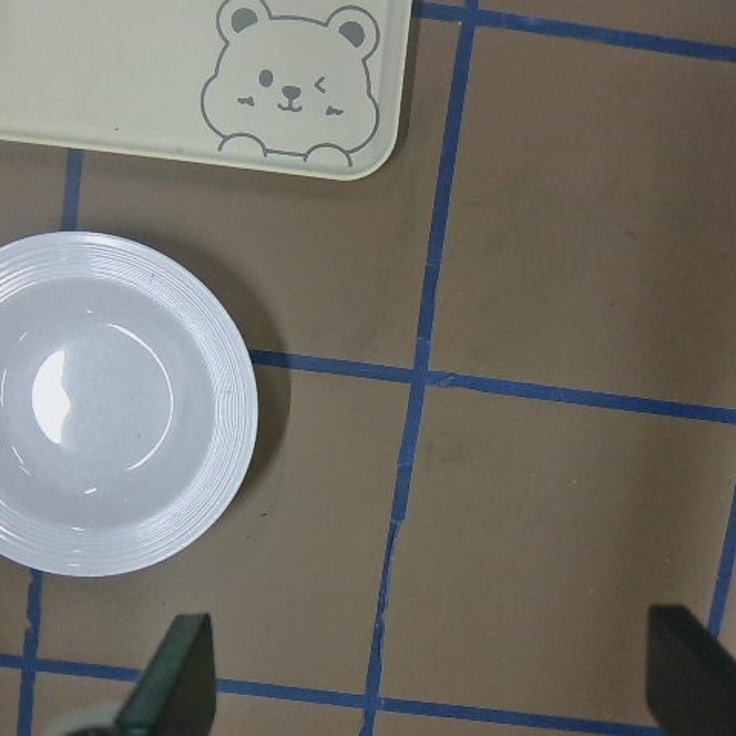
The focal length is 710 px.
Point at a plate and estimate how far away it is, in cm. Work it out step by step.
Location: (82, 391)
Edges: (82, 233), (82, 575)
Apparent size = 575 − 233 = 342 px
Actual size ≈ 22.3 cm
Depth = focal length × actual size ÷ apparent size = 710 × 22.3 ÷ 342 = 46.3 cm
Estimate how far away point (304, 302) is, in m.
0.482
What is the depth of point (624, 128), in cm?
47.3
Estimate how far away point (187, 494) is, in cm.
47.3
